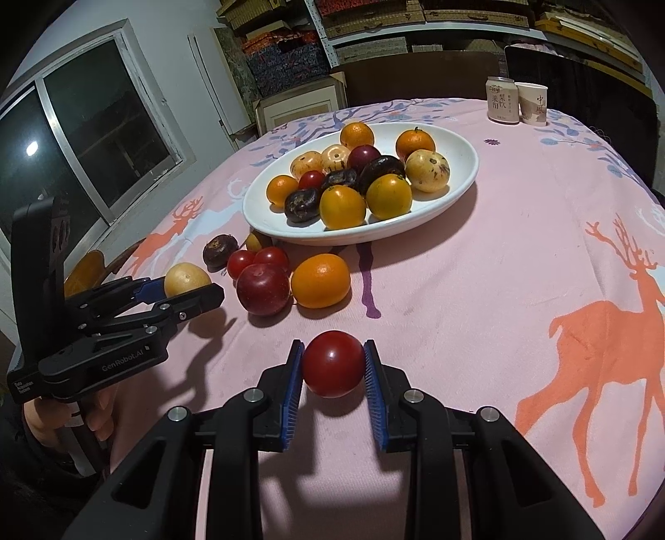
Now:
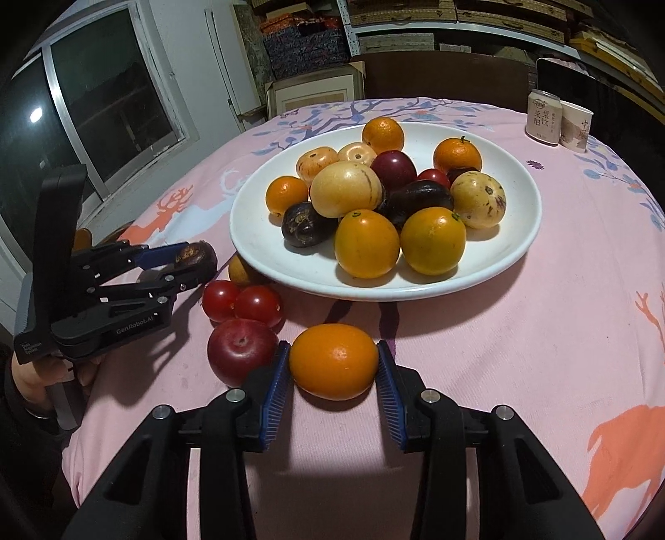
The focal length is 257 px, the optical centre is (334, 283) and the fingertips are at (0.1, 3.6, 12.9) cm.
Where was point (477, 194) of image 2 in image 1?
[423, 164]
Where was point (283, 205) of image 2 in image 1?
[282, 195]
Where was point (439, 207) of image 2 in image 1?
[390, 173]
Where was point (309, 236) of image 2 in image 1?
[304, 211]
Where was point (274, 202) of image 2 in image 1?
[274, 194]
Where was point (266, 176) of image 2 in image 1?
[266, 178]
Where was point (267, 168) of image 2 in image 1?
[266, 173]
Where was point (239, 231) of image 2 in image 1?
[253, 216]
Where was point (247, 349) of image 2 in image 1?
[263, 278]
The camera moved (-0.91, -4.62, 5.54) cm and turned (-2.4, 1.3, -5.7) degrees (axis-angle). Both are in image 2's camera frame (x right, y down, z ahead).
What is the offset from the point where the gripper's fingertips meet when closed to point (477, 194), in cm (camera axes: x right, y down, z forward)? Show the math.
Same point in image 1: (423, 164)
Lens distortion: too large to triangulate
Depth ≈ 13.5 cm
Right of the camera ≈ 8.9 cm
Down from the camera ≈ -5.6 cm
From the fingertips = (right, down, depth) − fingertips = (8.9, -5.6, 13.5) − (0.1, 3.6, 12.9) = (8.8, -9.2, 0.6) cm
Is that point where the fingertips would close? no
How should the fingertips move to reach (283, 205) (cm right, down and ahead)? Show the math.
Same point in image 1: (282, 195)
Lens distortion: too large to triangulate
Depth ≈ 19.6 cm
Right of the camera ≈ -4.1 cm
Down from the camera ≈ -6.2 cm
From the fingertips = (right, down, depth) − fingertips = (-4.1, -6.2, 19.6) − (0.1, 3.6, 12.9) = (-4.2, -9.8, 6.7) cm
Is that point where the fingertips would close? no
